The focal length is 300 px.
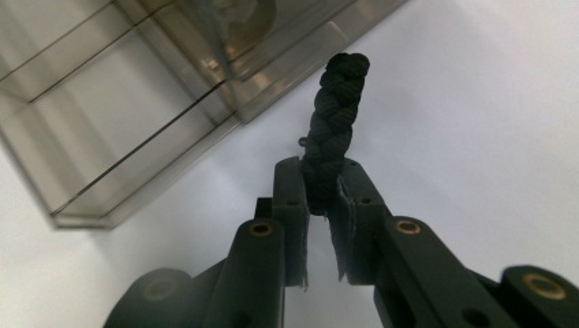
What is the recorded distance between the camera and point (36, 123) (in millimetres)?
144

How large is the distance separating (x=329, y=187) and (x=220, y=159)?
0.214ft

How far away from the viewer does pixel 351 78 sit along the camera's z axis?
0.081m

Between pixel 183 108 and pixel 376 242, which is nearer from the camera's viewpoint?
pixel 376 242

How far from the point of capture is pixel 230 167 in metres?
0.136

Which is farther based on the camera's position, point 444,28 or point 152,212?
point 444,28

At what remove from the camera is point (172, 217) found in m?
0.131

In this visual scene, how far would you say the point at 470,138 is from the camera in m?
0.138

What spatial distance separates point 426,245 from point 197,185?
0.101 m

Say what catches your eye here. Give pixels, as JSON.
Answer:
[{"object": "black braided cord", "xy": [335, 116]}]

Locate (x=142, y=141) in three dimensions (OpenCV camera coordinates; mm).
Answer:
(-69, -10, 140)

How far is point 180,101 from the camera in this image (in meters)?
0.144

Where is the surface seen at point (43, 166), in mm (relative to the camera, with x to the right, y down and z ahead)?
(-116, 1, 138)

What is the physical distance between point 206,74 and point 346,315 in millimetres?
127

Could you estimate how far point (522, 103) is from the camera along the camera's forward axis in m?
0.142

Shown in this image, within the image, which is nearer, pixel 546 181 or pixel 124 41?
pixel 546 181

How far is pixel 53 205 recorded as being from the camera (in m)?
0.134

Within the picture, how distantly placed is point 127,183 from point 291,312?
9.2cm
